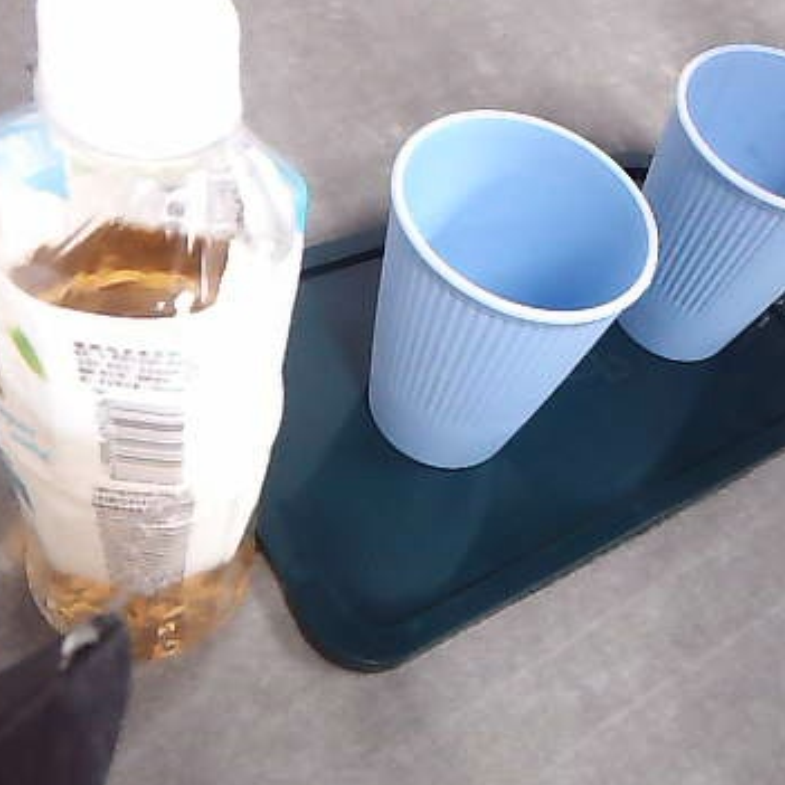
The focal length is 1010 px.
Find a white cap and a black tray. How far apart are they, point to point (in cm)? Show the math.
White cap: pixel (137, 72), depth ≈ 15.7 cm
Black tray: pixel (390, 549), depth ≈ 34.8 cm
Difference in the image plane ≈ 10.5 cm
Depth difference = 34.8 - 15.7 = 19.1 cm
Total distance = √(difference in the image plane² + depth difference²) = √(10.5² + 19.1²) = 21.8 cm
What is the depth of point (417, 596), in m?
0.34
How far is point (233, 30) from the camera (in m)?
0.17
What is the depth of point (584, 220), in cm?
33.5
